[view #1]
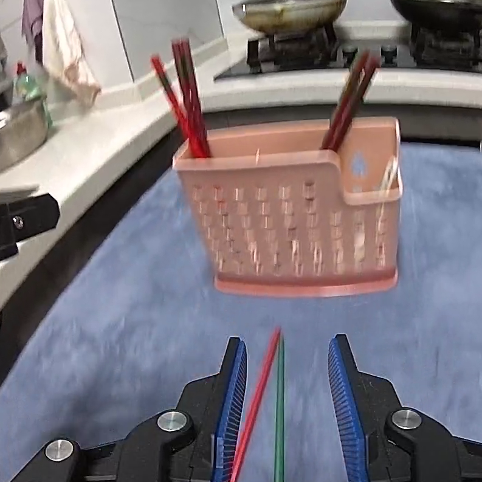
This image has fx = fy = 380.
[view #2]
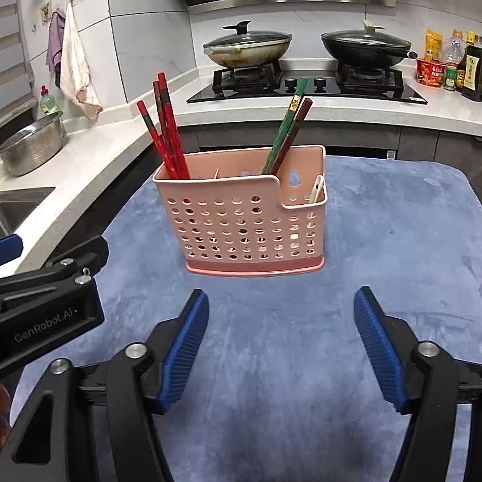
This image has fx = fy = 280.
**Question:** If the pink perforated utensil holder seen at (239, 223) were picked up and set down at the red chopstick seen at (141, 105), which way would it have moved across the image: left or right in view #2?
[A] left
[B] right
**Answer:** A

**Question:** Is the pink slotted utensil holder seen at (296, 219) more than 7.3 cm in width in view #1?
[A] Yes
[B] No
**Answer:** A

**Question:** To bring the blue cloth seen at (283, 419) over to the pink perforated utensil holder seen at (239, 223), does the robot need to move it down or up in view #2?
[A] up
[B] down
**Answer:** A

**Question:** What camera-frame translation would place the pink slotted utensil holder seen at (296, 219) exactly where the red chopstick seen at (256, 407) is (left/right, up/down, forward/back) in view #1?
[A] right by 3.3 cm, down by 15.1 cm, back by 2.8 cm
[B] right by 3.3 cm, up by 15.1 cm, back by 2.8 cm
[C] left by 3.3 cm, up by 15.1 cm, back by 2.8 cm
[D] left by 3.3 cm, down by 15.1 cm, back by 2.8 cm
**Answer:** D

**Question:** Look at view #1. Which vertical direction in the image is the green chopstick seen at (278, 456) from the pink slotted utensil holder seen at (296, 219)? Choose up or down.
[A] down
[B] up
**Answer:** A

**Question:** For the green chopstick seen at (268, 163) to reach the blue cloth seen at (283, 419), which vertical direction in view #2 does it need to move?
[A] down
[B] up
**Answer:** A

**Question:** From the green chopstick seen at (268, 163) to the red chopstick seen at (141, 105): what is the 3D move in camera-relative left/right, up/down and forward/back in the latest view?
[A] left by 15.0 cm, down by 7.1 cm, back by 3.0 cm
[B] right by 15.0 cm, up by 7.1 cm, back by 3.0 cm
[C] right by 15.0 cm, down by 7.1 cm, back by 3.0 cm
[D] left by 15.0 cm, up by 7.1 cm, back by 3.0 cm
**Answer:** D

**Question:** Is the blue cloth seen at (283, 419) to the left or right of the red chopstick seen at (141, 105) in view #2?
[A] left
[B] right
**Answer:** B

